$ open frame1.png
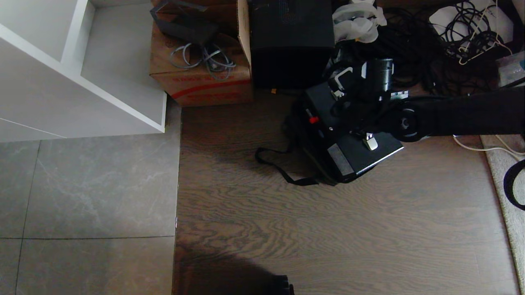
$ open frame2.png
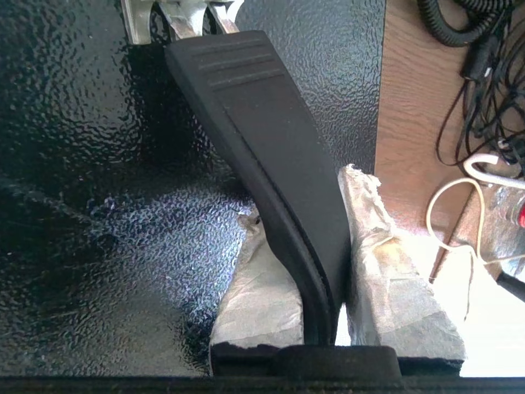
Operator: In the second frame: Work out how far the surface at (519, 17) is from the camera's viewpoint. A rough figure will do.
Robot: ~52 cm
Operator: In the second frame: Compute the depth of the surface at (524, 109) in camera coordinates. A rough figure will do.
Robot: ~62 cm
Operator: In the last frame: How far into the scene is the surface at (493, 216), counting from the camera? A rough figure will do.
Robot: ~72 cm
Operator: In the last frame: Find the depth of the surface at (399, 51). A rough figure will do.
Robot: ~47 cm
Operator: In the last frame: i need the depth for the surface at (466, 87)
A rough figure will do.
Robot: ~55 cm
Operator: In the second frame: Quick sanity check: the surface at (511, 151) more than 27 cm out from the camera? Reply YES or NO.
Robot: YES
